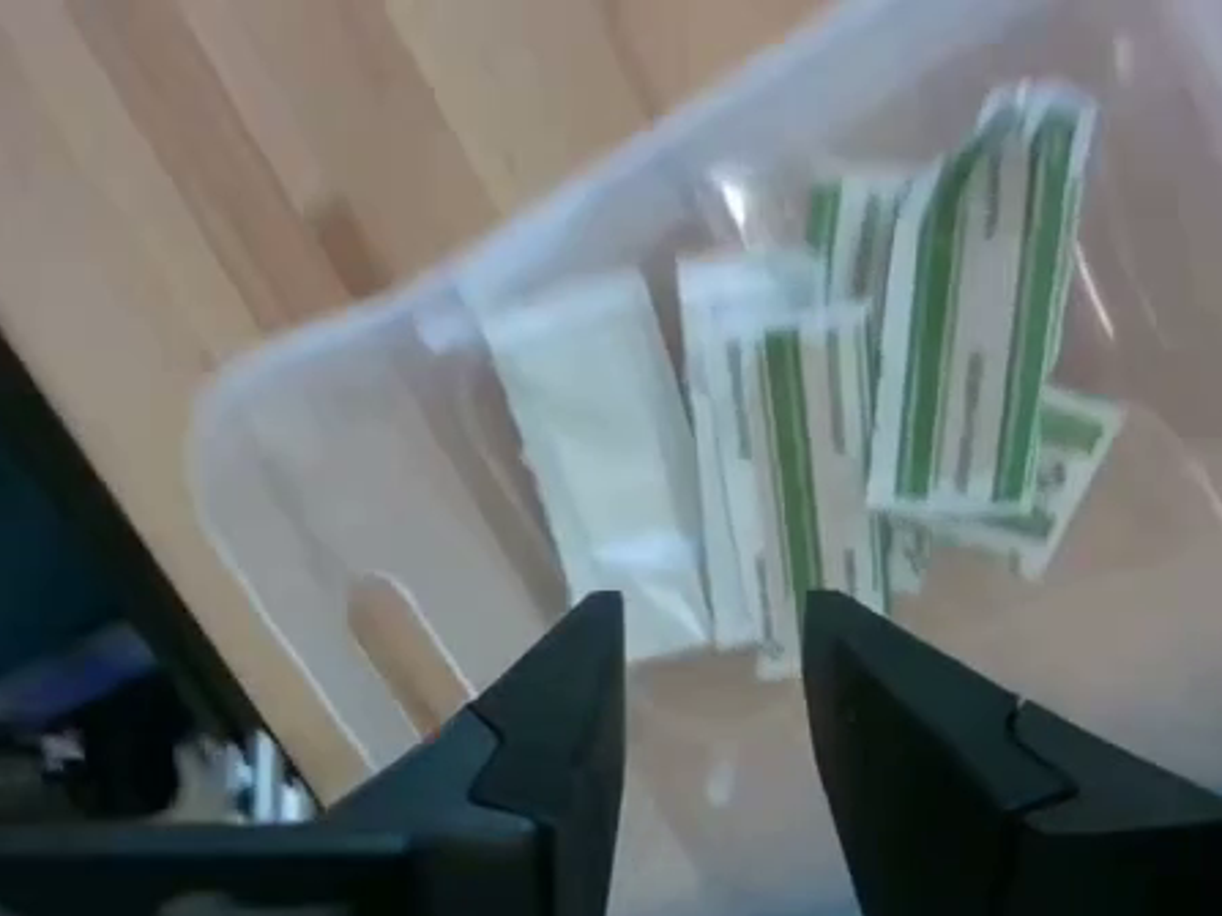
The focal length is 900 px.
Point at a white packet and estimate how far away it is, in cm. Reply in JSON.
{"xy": [583, 367], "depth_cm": 20.2}
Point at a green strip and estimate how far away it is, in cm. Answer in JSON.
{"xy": [783, 378], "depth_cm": 18.4}
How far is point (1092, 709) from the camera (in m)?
0.207
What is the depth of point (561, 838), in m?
0.062
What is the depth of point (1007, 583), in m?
0.201
